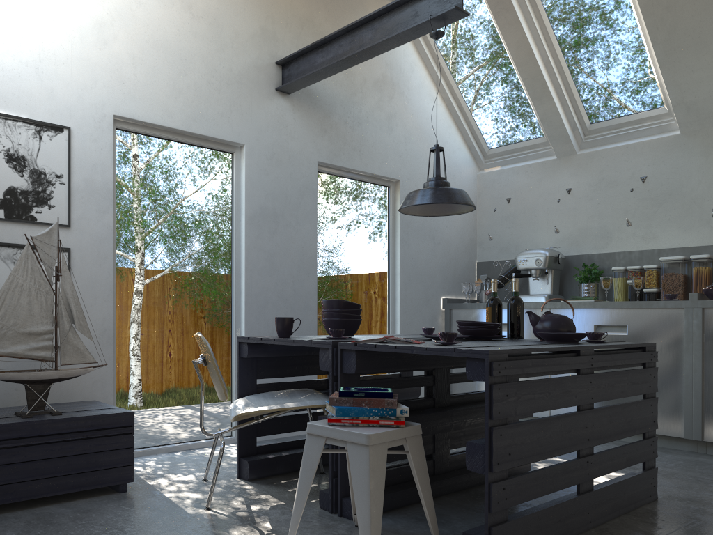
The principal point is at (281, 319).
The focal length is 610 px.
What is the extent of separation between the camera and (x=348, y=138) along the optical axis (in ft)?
16.3

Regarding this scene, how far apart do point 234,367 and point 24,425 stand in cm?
178

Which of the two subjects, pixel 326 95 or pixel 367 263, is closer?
pixel 326 95

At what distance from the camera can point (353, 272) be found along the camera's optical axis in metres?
5.12

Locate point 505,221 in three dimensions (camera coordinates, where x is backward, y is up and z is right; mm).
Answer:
(-5870, 941, 2168)

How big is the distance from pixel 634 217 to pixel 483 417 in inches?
111

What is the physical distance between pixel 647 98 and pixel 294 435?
3864mm

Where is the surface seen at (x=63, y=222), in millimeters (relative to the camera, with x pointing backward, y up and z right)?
(-3520, 560, -1256)

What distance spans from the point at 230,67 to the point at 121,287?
1739mm

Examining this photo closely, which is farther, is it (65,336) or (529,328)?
(529,328)

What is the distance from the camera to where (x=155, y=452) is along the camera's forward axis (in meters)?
3.96

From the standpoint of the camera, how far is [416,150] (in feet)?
18.1

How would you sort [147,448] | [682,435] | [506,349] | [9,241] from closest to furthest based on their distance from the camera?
[506,349], [9,241], [147,448], [682,435]

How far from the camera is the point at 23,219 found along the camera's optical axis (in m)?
3.38

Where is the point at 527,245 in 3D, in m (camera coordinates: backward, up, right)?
(-5.69, 0.69, 2.31)

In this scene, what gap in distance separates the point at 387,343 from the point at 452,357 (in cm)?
56

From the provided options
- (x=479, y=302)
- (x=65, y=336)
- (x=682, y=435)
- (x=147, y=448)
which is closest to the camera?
(x=65, y=336)

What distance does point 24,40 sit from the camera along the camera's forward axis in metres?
3.39

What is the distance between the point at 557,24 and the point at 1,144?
4204 mm

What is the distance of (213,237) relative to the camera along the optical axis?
14.0 ft

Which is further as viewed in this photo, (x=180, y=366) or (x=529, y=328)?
(x=529, y=328)

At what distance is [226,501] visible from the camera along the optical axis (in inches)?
117

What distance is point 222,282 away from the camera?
433cm
